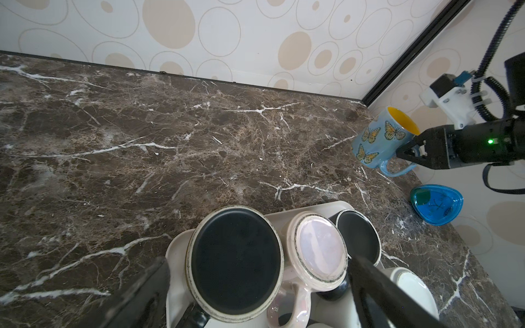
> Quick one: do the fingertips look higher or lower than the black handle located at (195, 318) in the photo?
Higher
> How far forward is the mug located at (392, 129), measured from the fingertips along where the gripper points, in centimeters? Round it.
29
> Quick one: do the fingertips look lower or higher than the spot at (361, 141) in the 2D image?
Lower
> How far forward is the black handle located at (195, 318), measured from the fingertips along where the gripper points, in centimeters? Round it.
3
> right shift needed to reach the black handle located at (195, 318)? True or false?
False
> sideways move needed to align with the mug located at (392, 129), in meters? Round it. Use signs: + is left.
-0.27
